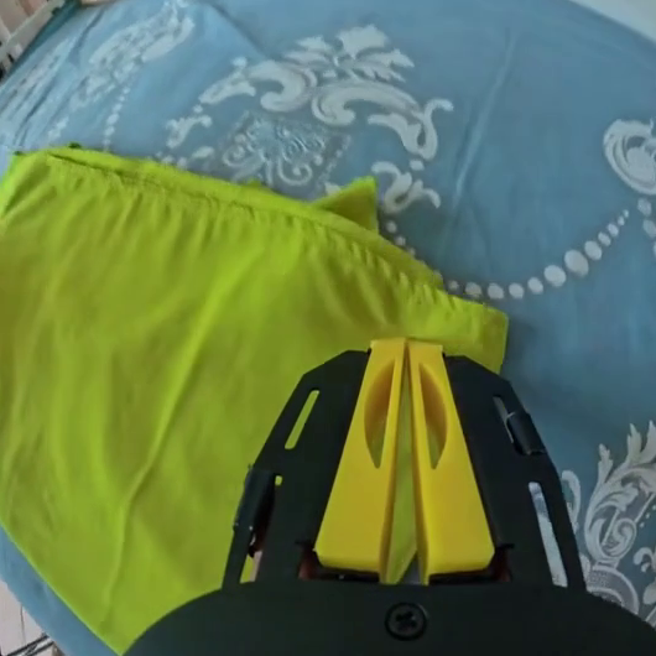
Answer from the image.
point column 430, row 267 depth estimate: 9.0 inches.
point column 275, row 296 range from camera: 8.9 inches.
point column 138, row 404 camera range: 9.6 inches.
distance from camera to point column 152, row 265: 10.7 inches.
